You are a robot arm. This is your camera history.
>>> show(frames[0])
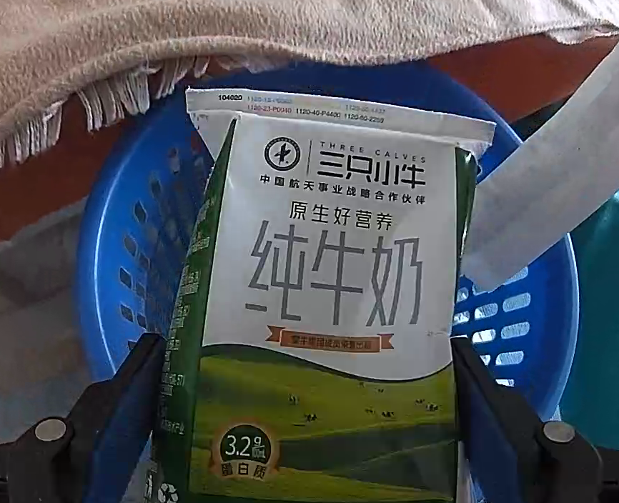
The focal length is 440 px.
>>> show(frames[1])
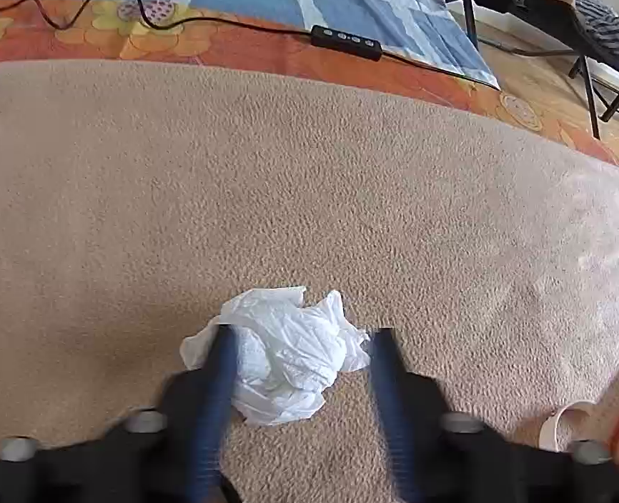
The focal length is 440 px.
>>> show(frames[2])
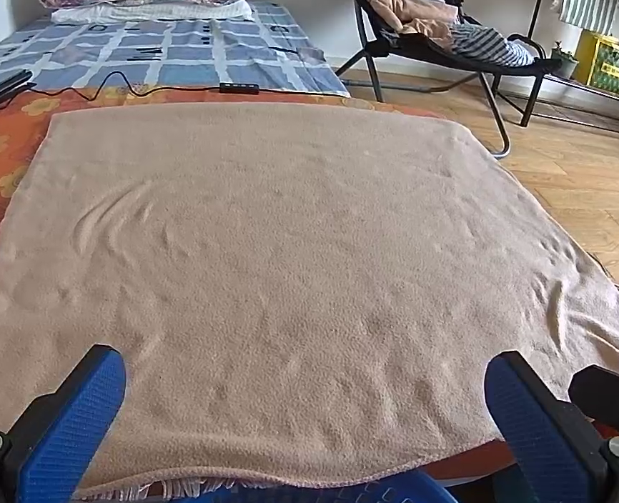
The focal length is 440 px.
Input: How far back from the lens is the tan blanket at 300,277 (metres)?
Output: 0.382 meters
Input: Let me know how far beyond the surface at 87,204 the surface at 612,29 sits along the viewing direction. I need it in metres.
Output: 1.360 meters
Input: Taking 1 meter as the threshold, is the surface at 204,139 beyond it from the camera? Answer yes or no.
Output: No
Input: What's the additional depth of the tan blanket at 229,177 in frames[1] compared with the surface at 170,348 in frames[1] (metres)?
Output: 0.059 meters
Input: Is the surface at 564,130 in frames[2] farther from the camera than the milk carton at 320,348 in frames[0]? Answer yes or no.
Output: Yes
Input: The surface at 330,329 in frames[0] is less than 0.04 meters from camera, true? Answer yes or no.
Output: No
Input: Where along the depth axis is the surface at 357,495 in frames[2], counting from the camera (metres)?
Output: 0.360 meters
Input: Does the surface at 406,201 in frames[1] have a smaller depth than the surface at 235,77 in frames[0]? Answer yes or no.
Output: No
